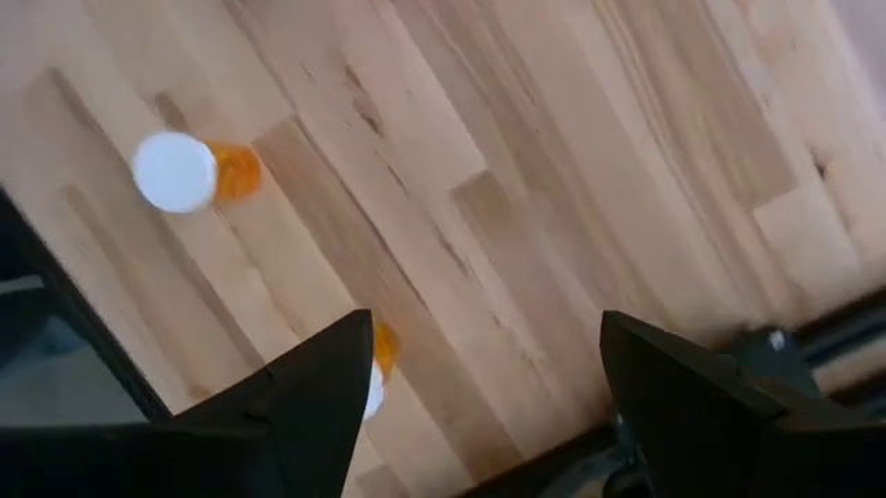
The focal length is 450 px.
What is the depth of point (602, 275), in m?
0.312
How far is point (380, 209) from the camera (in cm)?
31.5
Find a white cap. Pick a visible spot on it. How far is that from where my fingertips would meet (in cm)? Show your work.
Where the fingertips would meet: at (493, 326), depth ≈ 10.9 cm
White cap: at (173, 159), depth ≈ 25.3 cm
Forward = object depth - fingertip depth = 25.3 - 10.9 = 14.4 cm
Right of the fingertips ≈ -16.7 cm
Down from the fingertips ≈ -7.0 cm
Distance = √(forward² + right² + down²) = √(14.4² + (-16.7)² + (-7.0)²) = 23.1 cm
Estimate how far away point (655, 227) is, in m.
0.302
